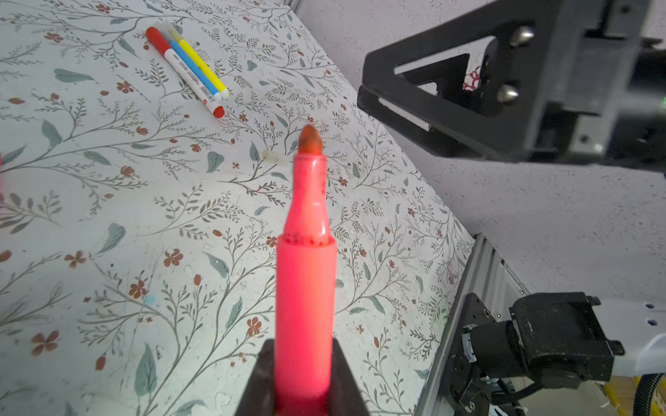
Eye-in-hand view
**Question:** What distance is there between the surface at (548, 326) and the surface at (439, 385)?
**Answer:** 13.9 cm

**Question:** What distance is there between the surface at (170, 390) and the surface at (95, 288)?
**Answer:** 9.3 cm

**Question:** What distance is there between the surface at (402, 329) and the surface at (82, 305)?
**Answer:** 34.0 cm

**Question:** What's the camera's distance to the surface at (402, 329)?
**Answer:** 35.6 cm

